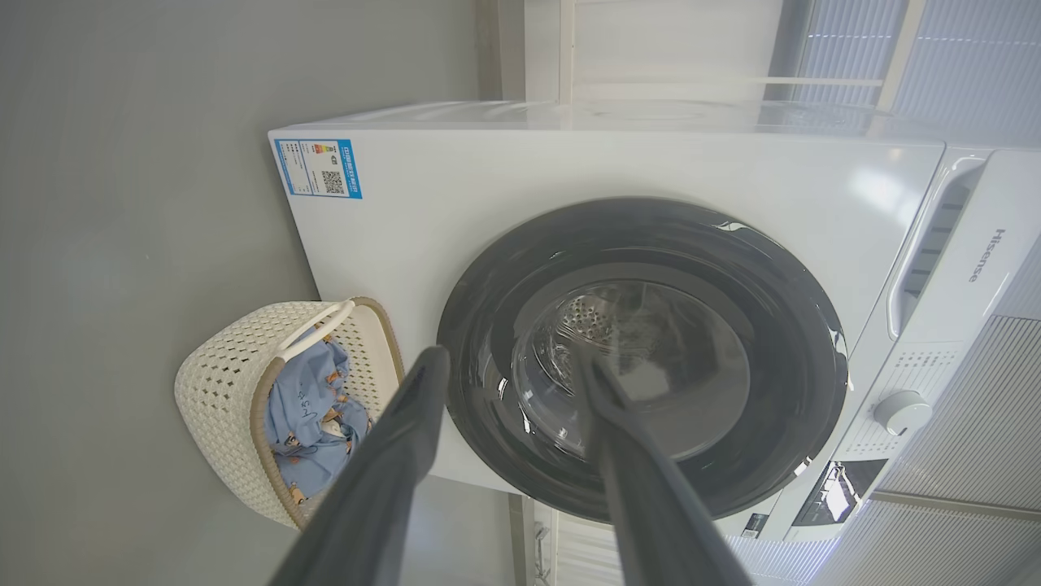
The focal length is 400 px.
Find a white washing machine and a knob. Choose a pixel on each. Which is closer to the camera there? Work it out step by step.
White washing machine: pixel (771, 247), depth ~ 36.1 cm
Knob: pixel (901, 412), depth ~ 43.7 cm
Compare the depths: 36.1 < 43.7
Closer: white washing machine
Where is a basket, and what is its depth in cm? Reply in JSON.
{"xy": [229, 371], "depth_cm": 38.6}
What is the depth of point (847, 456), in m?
0.50
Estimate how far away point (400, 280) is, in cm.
51.9
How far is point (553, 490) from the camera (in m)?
0.58
